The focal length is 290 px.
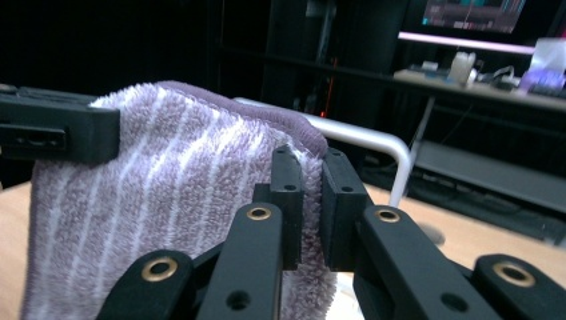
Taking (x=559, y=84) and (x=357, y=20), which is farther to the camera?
(x=357, y=20)

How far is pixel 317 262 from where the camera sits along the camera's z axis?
9.6cm

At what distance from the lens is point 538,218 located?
169.5 centimetres

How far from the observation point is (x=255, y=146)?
0.123 m

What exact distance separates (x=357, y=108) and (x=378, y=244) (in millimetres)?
1797

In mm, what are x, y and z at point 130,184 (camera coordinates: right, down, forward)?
(-63, 10, 120)

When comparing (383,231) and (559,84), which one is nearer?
(383,231)

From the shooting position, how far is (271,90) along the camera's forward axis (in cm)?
152.4

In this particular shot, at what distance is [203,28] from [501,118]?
5.497ft

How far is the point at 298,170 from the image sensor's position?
0.091m

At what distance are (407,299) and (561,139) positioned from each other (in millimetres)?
2057

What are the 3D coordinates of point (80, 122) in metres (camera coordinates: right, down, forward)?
(-0.081, -0.015, 0.116)

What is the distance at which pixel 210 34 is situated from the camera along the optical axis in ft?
4.533

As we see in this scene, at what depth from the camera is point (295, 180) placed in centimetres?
8.3

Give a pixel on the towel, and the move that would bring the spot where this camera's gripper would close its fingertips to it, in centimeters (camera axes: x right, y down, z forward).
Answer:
(166, 200), offset (-5.6, 1.0, 0.6)

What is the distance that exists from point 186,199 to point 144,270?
67 mm

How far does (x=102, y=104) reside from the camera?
0.125m

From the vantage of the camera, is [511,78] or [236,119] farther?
[511,78]
